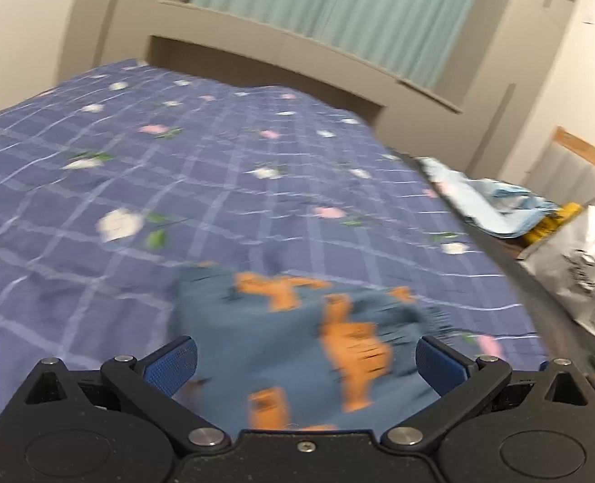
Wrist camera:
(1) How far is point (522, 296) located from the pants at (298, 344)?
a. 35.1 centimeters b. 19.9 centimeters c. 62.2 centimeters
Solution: c
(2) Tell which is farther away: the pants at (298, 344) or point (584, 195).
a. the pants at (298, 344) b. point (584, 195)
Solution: b
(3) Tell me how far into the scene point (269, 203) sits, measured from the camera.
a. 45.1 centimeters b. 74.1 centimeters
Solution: a
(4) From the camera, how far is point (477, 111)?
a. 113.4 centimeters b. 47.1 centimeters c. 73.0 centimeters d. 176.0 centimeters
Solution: d
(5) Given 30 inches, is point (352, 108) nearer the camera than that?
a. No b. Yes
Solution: a
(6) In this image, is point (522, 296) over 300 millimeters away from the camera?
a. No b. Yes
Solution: b
